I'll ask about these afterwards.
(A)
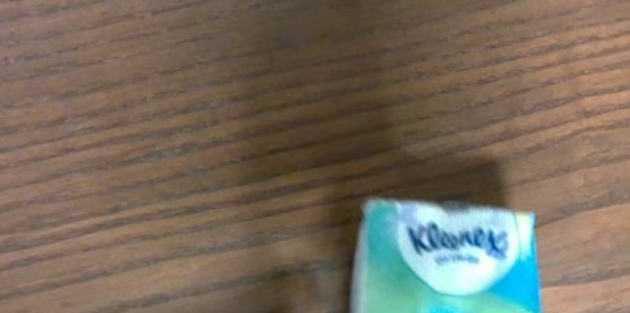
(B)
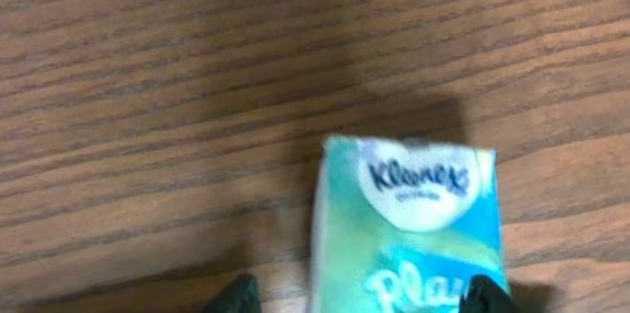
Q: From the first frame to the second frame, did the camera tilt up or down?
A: down
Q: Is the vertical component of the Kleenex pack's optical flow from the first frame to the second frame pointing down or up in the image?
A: up
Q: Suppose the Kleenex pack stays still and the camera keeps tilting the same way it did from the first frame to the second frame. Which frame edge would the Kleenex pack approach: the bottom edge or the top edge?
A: the top edge
